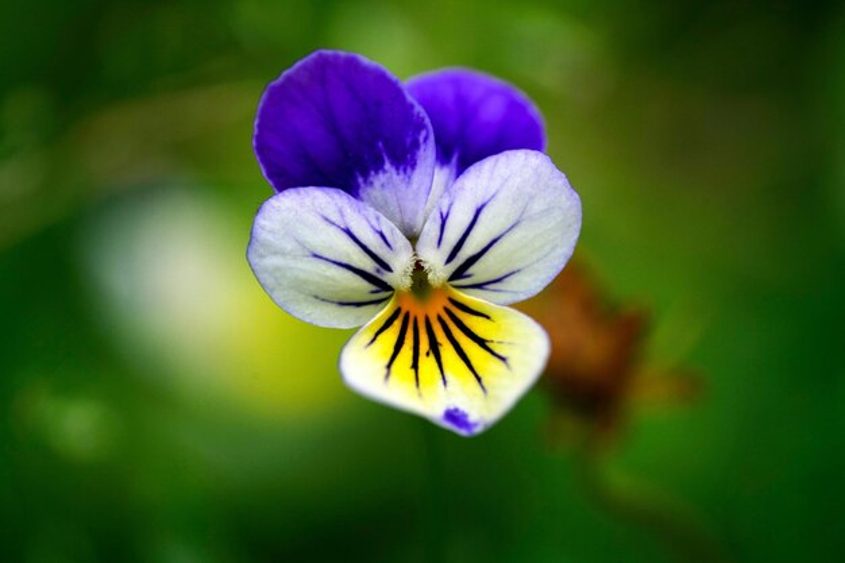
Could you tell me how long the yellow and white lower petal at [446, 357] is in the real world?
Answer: around 1.2 cm
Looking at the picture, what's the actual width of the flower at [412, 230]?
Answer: around 1.8 cm
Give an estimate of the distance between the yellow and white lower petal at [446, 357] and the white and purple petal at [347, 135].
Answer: around 1.5 cm
